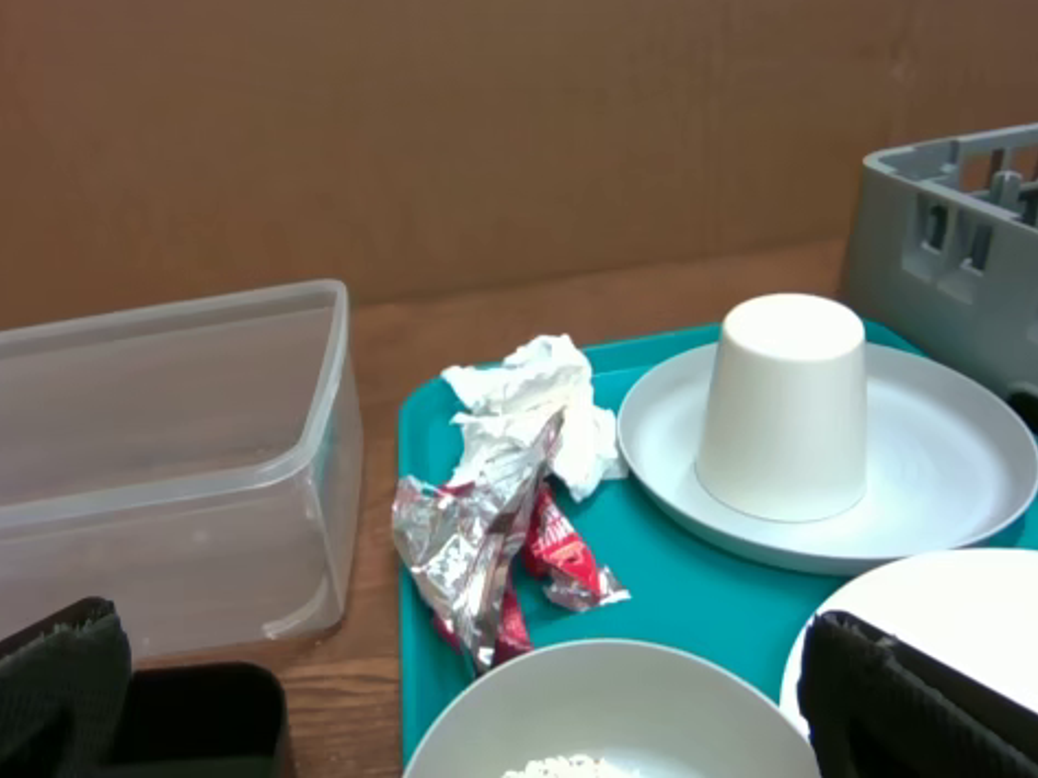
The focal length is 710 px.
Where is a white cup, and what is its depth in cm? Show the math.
Location: (782, 450)
Opposite edges: (781, 294), (781, 520)
Apparent size = 520 - 294 = 226 px
Real size ≈ 10.2 cm
Distance = focal length · real size / apparent size = 710 · 10.2 / 226 = 32.0 cm
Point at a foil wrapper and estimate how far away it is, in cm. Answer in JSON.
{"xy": [460, 524], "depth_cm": 29.2}
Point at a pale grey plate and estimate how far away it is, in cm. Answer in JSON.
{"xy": [953, 450], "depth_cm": 34.7}
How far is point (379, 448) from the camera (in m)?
0.432
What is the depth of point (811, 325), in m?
0.302
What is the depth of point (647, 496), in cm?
35.2
